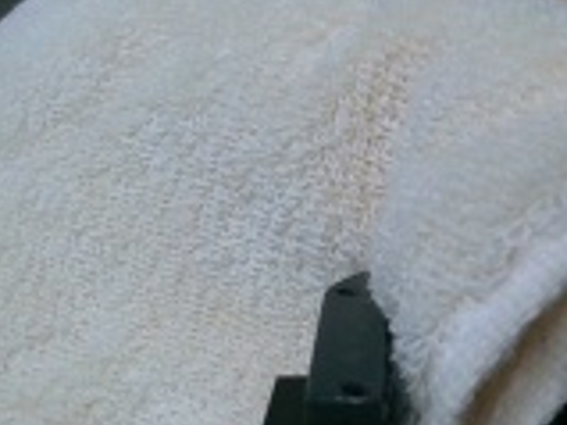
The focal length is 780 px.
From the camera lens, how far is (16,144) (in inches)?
5.17

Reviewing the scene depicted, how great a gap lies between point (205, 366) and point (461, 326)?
0.120 ft

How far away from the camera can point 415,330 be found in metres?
0.08

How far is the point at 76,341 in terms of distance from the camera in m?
0.11

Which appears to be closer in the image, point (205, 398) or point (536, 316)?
point (536, 316)

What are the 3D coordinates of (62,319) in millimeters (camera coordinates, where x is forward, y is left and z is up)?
(109, 29, -15)

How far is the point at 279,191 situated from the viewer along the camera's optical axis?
9.7cm

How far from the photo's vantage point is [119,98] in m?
0.12

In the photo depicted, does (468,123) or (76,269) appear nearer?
(468,123)

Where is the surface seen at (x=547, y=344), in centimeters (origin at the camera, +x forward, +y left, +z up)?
(7.2, -2.6, -1.3)

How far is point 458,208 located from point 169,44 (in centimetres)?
5.5

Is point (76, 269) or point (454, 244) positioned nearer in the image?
point (454, 244)

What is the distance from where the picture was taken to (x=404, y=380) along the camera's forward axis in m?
0.08

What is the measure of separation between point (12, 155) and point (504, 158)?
8.4 cm

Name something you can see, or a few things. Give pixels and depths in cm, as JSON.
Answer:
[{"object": "towel", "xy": [144, 212], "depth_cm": 11.0}]

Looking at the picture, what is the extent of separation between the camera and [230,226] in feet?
0.33

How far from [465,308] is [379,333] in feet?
0.04

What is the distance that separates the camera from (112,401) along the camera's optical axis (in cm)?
9.9
